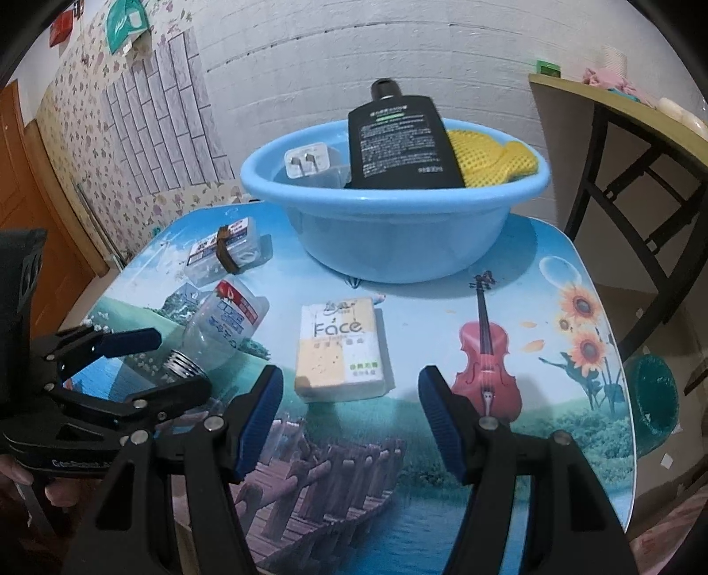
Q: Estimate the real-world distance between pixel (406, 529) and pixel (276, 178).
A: 27.2 cm.
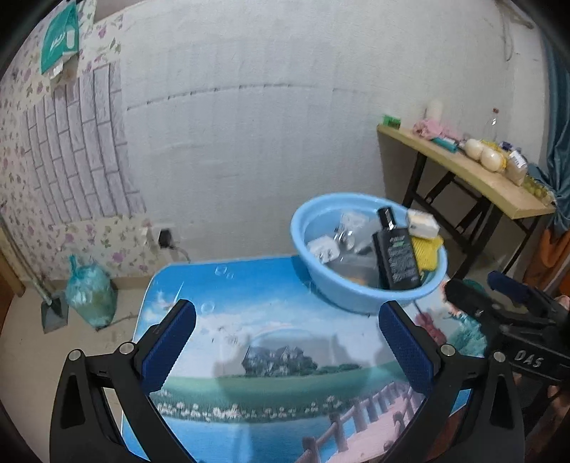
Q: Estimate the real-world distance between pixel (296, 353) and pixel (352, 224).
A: 23.7 cm.
